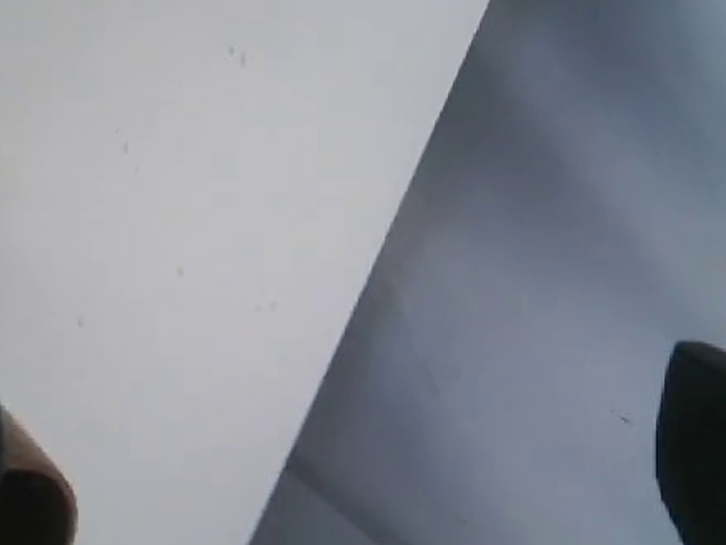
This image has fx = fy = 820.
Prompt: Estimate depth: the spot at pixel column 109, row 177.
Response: Approximately 10.7 inches.

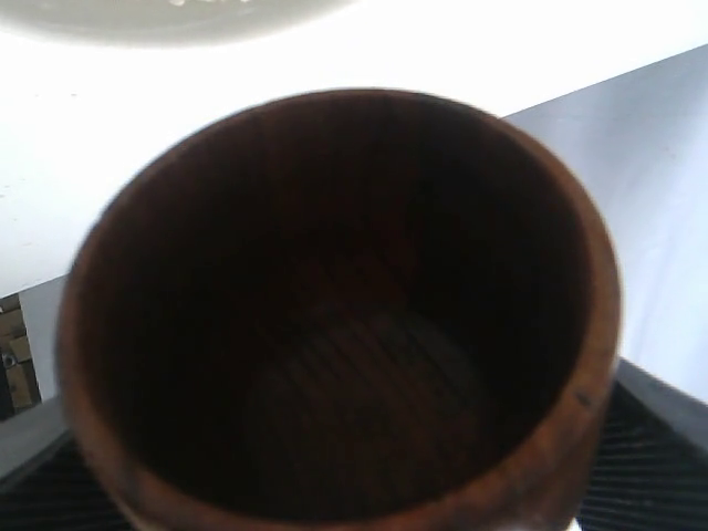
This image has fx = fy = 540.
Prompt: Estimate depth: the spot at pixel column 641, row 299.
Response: Approximately 24.9 inches.

